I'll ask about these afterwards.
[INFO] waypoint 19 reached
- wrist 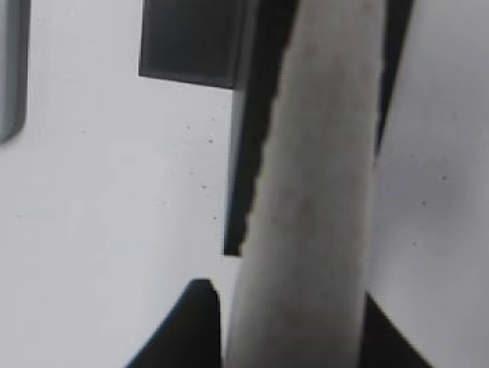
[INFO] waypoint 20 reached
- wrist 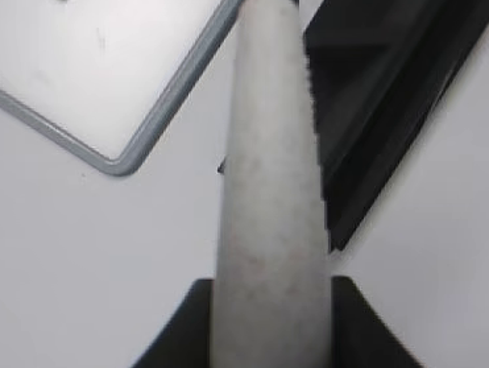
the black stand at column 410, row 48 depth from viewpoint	8 inches.
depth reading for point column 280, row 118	4 inches.
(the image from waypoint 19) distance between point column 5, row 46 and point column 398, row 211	5 inches.
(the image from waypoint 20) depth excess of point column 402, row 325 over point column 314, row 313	10 inches.
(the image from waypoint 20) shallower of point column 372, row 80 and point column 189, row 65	Point column 372, row 80.
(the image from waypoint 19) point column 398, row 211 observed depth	9 inches.
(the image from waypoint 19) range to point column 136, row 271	9 inches.
